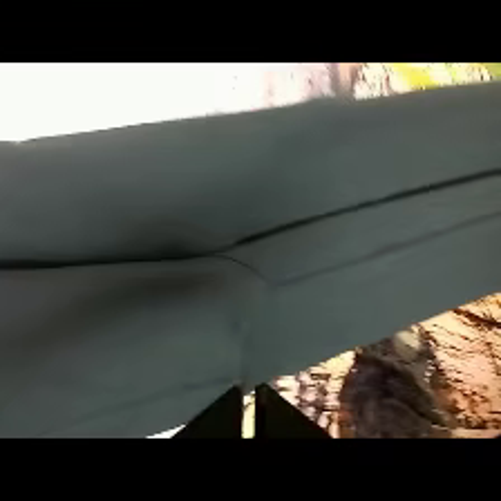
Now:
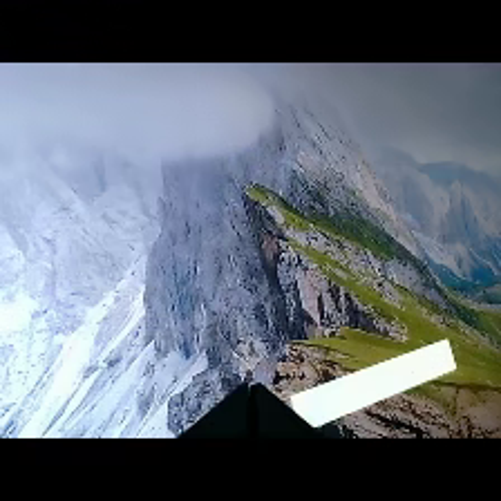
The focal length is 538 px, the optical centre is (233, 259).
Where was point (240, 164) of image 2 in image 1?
out of view
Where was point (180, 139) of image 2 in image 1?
out of view
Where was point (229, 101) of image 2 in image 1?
out of view
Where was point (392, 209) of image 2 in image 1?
out of view
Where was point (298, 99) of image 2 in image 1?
out of view
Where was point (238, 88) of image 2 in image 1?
out of view
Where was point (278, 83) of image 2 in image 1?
out of view
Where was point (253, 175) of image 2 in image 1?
out of view
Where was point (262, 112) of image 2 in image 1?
out of view
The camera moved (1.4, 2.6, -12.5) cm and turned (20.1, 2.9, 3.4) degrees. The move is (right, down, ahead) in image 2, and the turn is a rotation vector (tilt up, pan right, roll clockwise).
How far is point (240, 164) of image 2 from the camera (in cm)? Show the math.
In image 1: out of view, so can't triangulate
Depth by eye ≈ 51.9 cm
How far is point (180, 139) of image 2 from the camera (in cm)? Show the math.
In image 1: out of view, so can't triangulate
Depth by eye ≈ 49.3 cm
